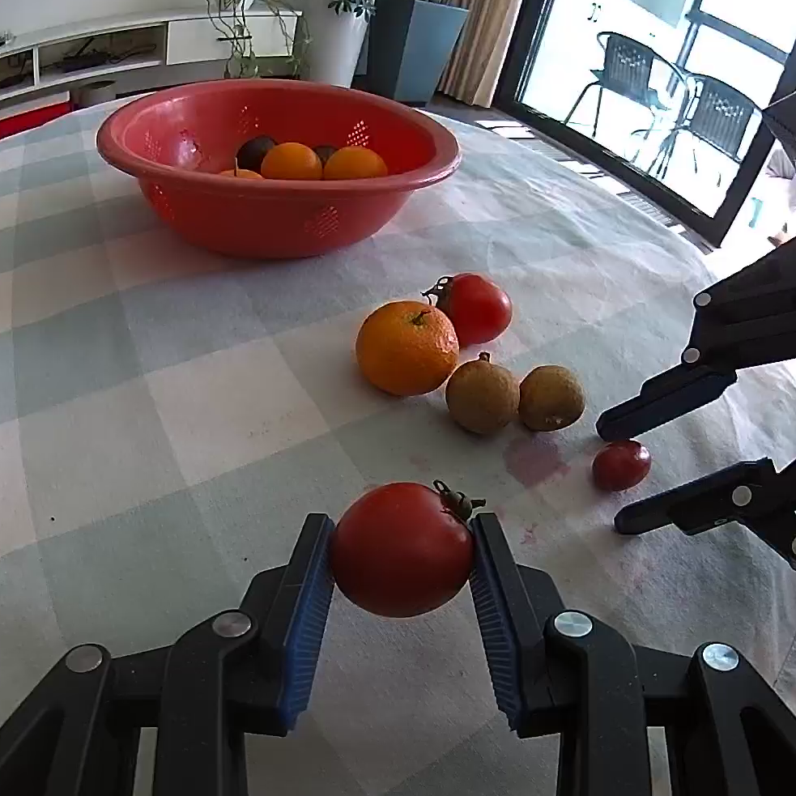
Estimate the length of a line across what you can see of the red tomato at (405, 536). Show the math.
Real span ≈ 3.3 cm
Opposite edges: (391, 617), (416, 482)
Span in the image = √((416 − 391)² + (617 − 482)²) = 137 px
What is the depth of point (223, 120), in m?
0.287
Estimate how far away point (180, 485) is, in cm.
15.2
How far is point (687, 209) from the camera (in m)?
1.880
